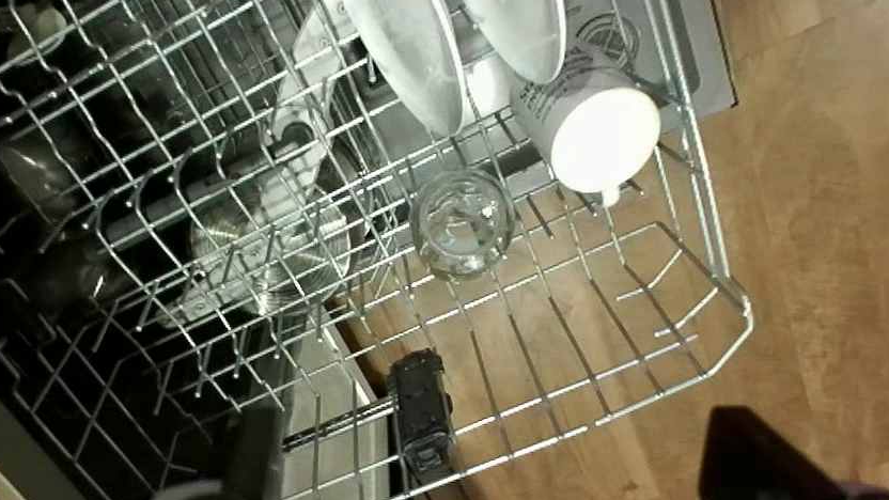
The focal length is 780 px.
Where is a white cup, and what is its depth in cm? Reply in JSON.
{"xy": [585, 114], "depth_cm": 54.5}
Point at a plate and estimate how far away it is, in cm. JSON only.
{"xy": [427, 56], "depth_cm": 52.5}
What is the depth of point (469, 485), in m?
1.64
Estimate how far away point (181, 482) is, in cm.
78.4
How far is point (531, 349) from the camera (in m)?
1.46
